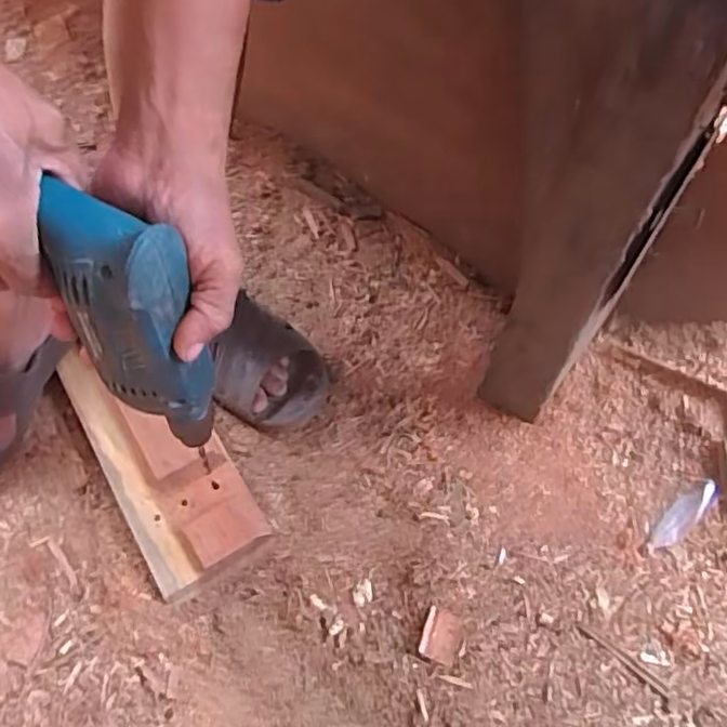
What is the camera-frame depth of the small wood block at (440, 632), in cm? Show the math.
Edges: (450, 612), (432, 662)
Physical size parallel to the image plane ≈ 4.3 cm
Size in the image = √((450 − 432)² + (662 − 612)²) = 53 px
Focal length ≈ 650 px
Depth = focal length × physical size / size in the image = 650 × 4.3 / 53 = 52.7 cm
